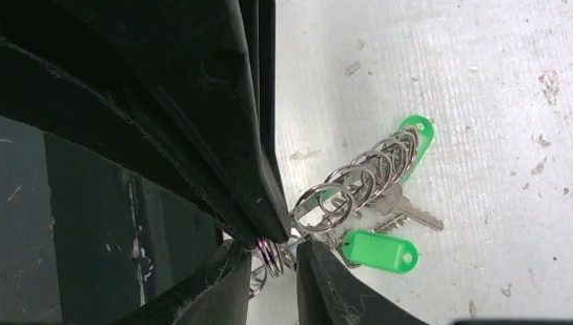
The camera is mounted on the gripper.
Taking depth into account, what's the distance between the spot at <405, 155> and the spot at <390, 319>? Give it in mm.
224 millimeters
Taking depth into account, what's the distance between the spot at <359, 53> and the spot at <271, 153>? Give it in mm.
196 millimeters
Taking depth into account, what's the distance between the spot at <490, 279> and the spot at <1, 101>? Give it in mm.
281 millimeters
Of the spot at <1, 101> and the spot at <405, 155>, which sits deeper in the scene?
the spot at <405, 155>
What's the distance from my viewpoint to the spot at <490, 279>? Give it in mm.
281 millimeters
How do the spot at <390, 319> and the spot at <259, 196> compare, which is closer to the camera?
the spot at <390, 319>
